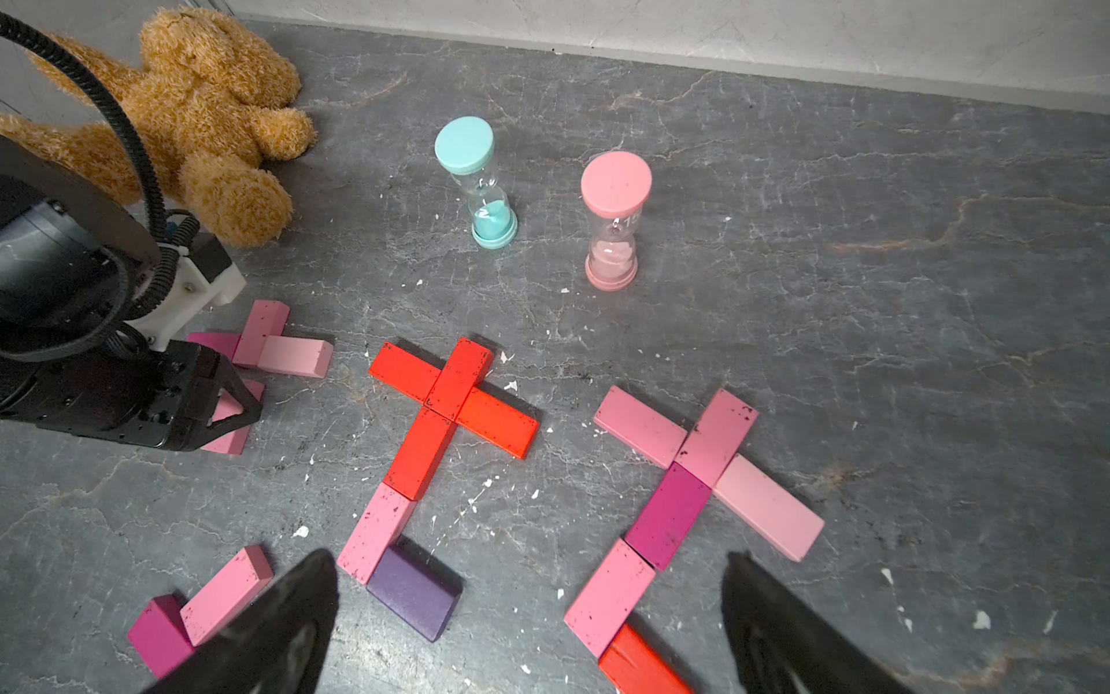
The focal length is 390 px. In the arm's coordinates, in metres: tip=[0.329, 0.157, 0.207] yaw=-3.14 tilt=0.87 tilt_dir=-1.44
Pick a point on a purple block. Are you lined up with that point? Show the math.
Purple block: at (680, 497)
Where the gripper would land if it went straight down: (578, 538)
Error right in the picture: about 0.069 m
Error up in the picture: about 0.024 m
Picture right, in the arm's axes = (cos(yaw), sin(yaw)) = (cos(-3.14), sin(-3.14)) = (-1.000, -0.002)
Picture up, in the arm's axes = (-sin(yaw), cos(yaw)) = (0.002, -1.000)
Move = error right * picture right + error up * picture up = 0.069 * (-1.000, -0.002) + 0.024 * (0.002, -1.000) = (-0.069, -0.024) m
New position = tip + move = (0.329, 0.157) + (-0.069, -0.024) = (0.260, 0.133) m
Length of the move = sqrt((-0.069)^2 + (-0.024)^2) = 0.073 m
Lined up (within 0.02 m)? 0.073 >= 0.02, so no
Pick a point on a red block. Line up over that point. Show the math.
Red block: at (418, 458)
Where the gripper would land if it went straight down: (578, 538)
Error right in the picture: about -0.118 m
Error up in the picture: about 0.049 m
Picture right, in the arm's axes = (cos(yaw), sin(yaw)) = (cos(-3.14), sin(-3.14)) = (-1.000, -0.002)
Picture up, in the arm's axes = (-sin(yaw), cos(yaw)) = (0.002, -1.000)
Move = error right * picture right + error up * picture up = -0.118 * (-1.000, -0.002) + 0.049 * (0.002, -1.000) = (0.118, -0.049) m
New position = tip + move = (0.329, 0.157) + (0.118, -0.049) = (0.447, 0.108) m
Length of the move = sqrt(0.118^2 + (-0.049)^2) = 0.128 m
Lined up to begin with (within 0.02 m)? 0.128 >= 0.02, so no
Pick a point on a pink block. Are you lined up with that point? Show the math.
Pink block: at (244, 576)
Where the gripper would land if it went straight down: (578, 538)
Error right in the picture: about -0.246 m
Error up in the picture: about -0.029 m
Picture right, in the arm's axes = (cos(yaw), sin(yaw)) = (cos(-3.14), sin(-3.14)) = (-1.000, -0.002)
Picture up, in the arm's axes = (-sin(yaw), cos(yaw)) = (0.002, -1.000)
Move = error right * picture right + error up * picture up = -0.246 * (-1.000, -0.002) + (-0.029) * (0.002, -1.000) = (0.246, 0.029) m
New position = tip + move = (0.329, 0.157) + (0.246, 0.029) = (0.575, 0.186) m
Length of the move = sqrt(0.246^2 + 0.029^2) = 0.248 m
Lined up (within 0.02 m)? 0.248 >= 0.02, so no
